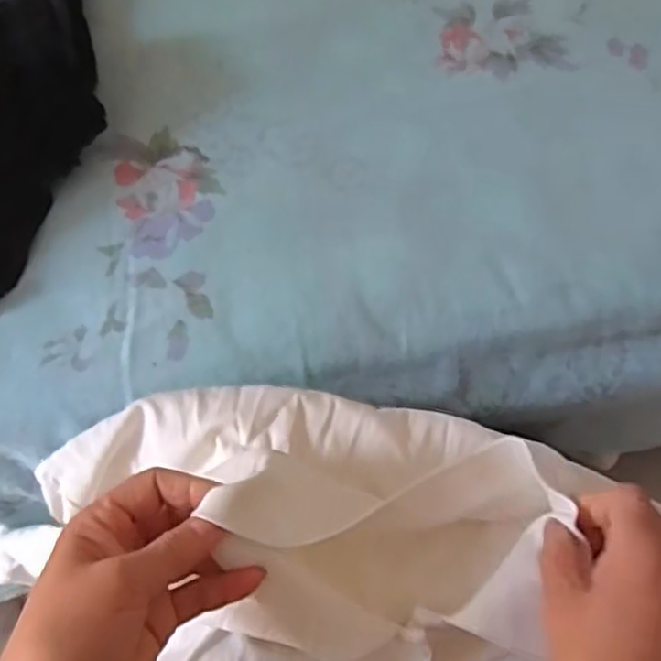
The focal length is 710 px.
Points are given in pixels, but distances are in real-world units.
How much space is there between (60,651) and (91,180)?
0.380m

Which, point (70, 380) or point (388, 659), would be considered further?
point (70, 380)

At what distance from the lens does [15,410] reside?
495 mm

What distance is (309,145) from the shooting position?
1.924 feet

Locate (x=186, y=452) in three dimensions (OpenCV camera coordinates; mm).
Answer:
(-93, 77, 461)

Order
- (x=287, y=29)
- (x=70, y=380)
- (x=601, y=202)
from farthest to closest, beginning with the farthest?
1. (x=287, y=29)
2. (x=601, y=202)
3. (x=70, y=380)

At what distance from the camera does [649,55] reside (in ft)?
2.075

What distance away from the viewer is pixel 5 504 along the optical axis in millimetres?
535

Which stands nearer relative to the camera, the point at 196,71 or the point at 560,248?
the point at 560,248

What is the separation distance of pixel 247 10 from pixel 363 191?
24.0cm

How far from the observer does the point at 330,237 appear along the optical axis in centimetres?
54.3

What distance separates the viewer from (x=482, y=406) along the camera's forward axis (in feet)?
1.845

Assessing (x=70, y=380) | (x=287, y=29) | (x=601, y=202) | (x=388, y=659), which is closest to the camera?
(x=388, y=659)

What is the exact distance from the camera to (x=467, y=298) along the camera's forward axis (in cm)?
53.2

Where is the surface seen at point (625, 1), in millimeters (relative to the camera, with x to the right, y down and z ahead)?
(283, -315, 661)

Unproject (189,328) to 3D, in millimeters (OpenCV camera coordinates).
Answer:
(-102, -2, 511)

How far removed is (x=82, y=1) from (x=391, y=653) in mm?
608

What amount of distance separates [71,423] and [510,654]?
12.24 inches

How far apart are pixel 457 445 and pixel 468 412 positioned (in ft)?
0.322

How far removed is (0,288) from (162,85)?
0.760 feet

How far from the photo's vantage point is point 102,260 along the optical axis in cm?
53.4

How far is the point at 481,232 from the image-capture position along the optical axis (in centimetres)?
54.9

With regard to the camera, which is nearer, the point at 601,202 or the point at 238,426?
the point at 238,426
